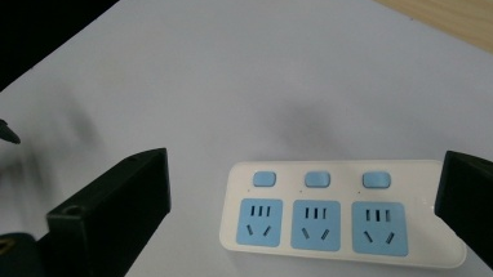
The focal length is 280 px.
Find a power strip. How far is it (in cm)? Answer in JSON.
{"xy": [327, 210], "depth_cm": 19.9}
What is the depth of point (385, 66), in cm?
26.7
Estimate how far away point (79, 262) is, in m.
0.058
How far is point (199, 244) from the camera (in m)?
0.247
